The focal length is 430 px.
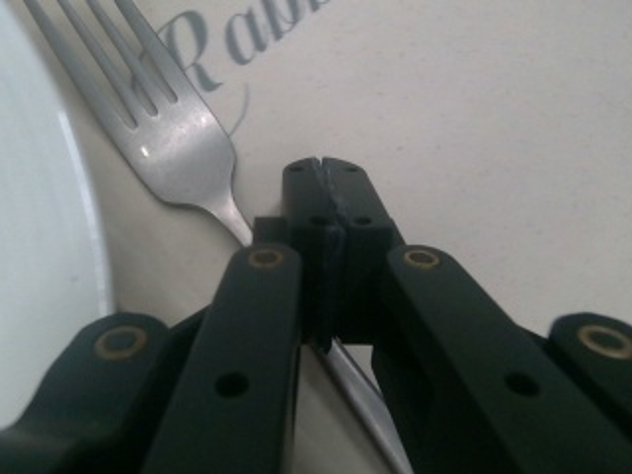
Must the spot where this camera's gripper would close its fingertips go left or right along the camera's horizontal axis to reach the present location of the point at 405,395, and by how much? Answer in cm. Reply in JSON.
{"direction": "right", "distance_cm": 1.8}

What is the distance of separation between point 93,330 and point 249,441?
0.113ft

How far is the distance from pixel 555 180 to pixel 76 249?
0.126 m

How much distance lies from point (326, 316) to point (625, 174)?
0.109 m

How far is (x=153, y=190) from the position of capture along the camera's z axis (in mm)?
102

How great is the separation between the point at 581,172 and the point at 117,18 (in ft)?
0.445

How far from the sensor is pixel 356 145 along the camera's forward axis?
0.115 meters

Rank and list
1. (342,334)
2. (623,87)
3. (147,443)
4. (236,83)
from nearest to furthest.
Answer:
(147,443) < (342,334) < (236,83) < (623,87)

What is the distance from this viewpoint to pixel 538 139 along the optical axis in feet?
0.421

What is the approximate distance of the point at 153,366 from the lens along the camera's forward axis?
57mm

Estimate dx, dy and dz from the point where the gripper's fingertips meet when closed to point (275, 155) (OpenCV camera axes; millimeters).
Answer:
(-9, -17, 3)

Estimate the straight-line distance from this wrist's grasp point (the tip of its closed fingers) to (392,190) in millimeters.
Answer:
25

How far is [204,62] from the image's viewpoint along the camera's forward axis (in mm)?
108

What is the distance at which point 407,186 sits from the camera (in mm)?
118

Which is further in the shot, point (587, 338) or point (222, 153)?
point (222, 153)

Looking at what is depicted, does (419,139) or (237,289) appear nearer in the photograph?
(237,289)

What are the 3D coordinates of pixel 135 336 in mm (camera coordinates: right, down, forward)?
(-27, 15, 62)

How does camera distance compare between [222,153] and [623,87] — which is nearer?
[222,153]

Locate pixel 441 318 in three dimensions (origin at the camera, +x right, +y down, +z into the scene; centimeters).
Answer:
(1.9, 1.2, 6.5)

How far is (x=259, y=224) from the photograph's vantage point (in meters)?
0.091

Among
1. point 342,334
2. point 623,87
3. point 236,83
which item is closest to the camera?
point 342,334

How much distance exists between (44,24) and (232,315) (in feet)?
0.287

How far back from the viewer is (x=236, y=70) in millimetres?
109

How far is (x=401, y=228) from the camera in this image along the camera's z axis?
0.117 m

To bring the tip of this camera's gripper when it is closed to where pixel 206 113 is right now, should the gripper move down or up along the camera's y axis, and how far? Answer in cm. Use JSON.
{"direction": "up", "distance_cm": 2.6}

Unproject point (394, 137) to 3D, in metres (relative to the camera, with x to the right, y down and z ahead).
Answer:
(0.021, -0.027, 0.118)

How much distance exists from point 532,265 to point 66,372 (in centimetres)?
11.9
